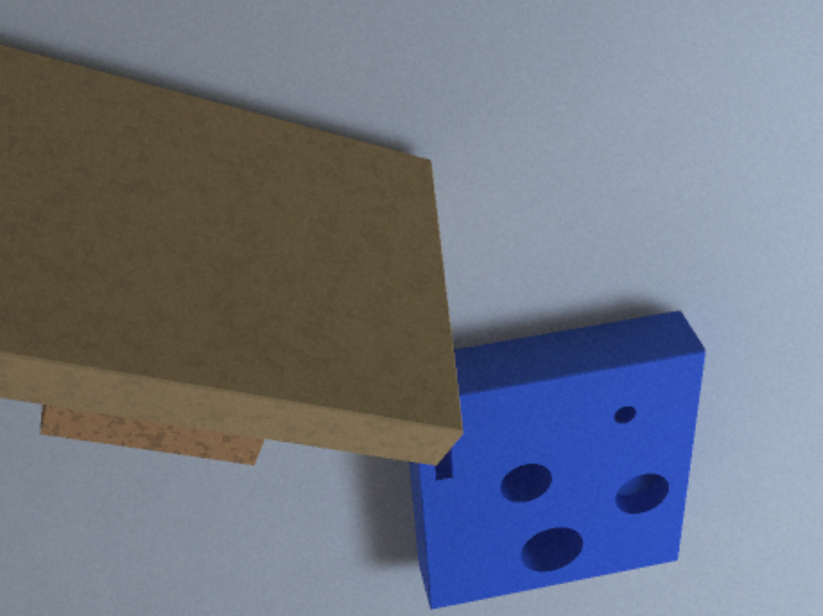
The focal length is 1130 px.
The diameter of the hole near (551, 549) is 2.1 cm.
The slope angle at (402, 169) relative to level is 73°.
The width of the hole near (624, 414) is 0.7 cm.
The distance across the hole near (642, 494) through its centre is 1.8 cm.
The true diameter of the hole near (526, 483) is 1.7 cm.
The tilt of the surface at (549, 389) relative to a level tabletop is 1°.
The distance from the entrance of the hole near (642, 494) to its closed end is 0.8 cm.
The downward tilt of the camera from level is 53°.
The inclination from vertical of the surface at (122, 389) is 73°.
